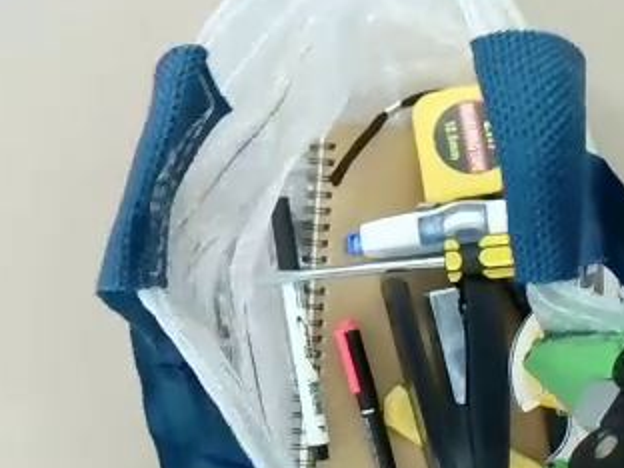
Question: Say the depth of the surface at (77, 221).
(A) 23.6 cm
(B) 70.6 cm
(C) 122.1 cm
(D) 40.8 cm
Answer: D

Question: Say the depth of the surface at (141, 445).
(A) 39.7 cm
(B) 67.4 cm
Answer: A

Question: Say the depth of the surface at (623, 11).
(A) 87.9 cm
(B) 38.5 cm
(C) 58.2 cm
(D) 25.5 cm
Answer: B

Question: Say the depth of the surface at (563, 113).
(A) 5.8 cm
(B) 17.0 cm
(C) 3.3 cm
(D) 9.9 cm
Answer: D

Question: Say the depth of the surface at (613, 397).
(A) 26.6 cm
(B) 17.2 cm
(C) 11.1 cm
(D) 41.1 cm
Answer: C

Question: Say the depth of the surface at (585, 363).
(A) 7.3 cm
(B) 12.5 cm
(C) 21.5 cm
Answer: B

